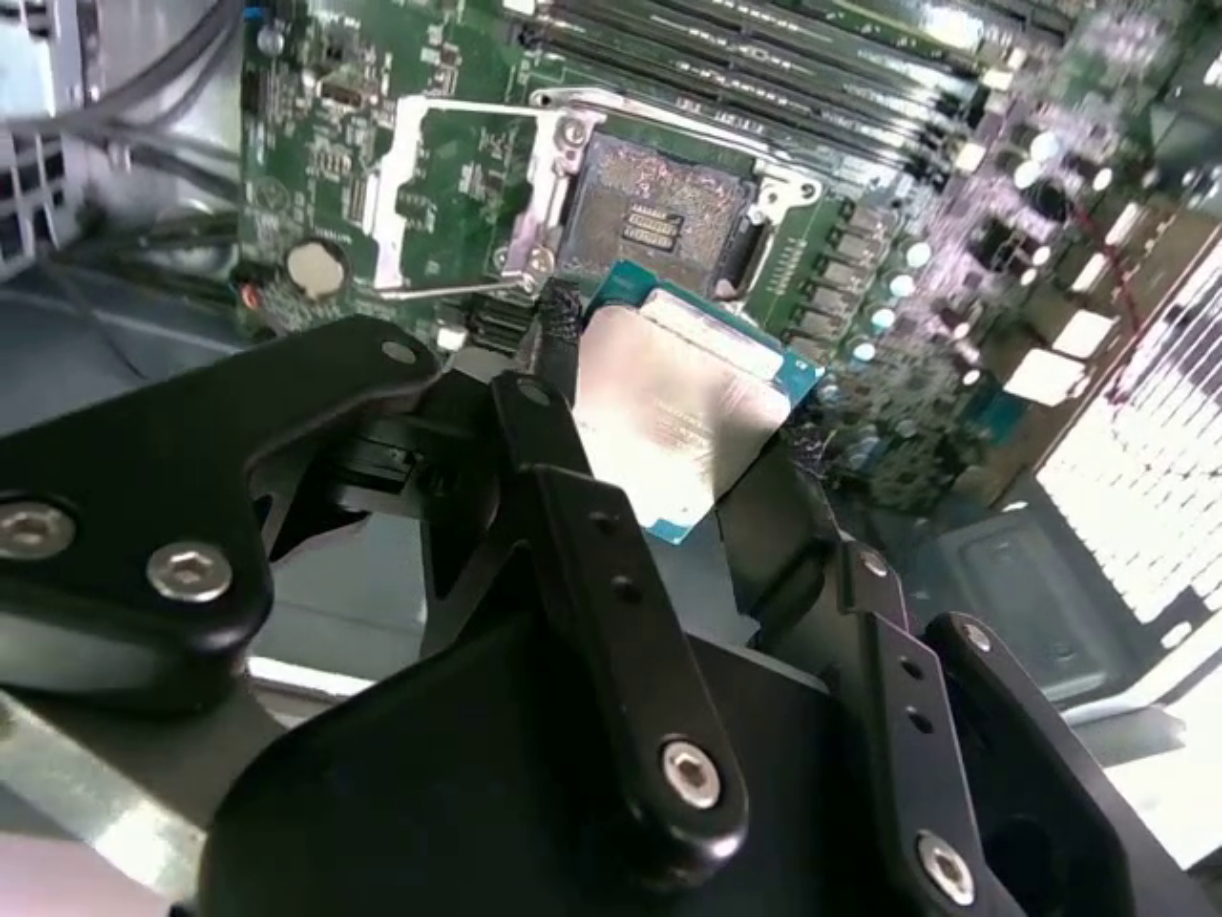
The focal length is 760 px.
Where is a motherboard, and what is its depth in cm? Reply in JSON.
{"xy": [892, 180], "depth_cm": 25.8}
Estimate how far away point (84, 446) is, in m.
0.066
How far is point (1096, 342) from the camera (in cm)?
26.1
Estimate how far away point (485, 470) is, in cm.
10.5
